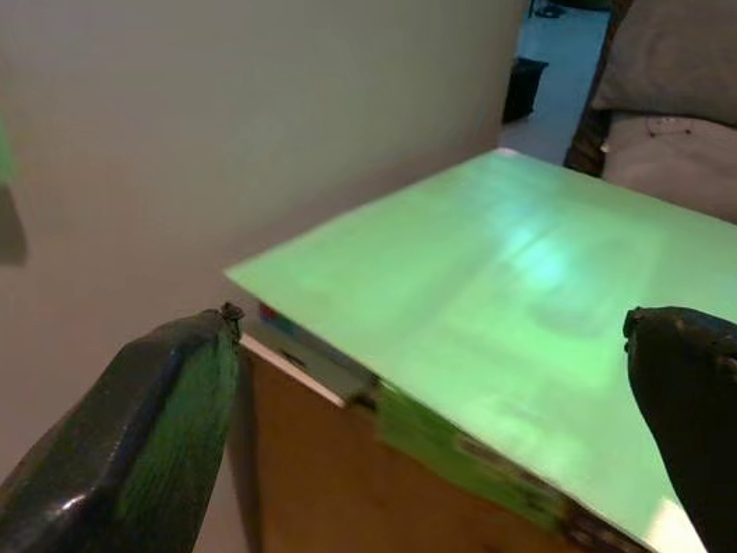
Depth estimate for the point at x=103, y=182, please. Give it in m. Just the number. 0.391
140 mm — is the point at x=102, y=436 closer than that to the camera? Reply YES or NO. YES
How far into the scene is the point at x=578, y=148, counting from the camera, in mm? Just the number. 991
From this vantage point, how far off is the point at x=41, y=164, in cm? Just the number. 35.3
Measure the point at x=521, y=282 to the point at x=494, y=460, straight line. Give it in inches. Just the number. 6.8
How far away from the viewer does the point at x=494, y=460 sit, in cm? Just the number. 31.9
